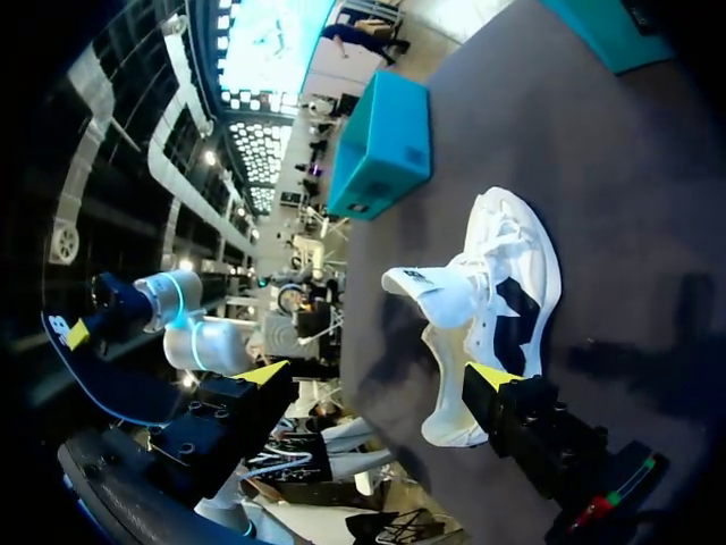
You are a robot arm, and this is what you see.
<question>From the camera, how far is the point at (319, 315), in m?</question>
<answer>2.685</answer>
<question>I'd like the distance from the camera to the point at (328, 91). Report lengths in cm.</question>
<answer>400.4</answer>
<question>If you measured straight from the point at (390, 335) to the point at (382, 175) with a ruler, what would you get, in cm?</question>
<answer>36.3</answer>
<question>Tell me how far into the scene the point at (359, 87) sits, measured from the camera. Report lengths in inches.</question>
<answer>153.9</answer>
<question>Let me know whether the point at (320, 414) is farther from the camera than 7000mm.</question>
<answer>No</answer>
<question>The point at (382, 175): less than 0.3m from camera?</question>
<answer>No</answer>
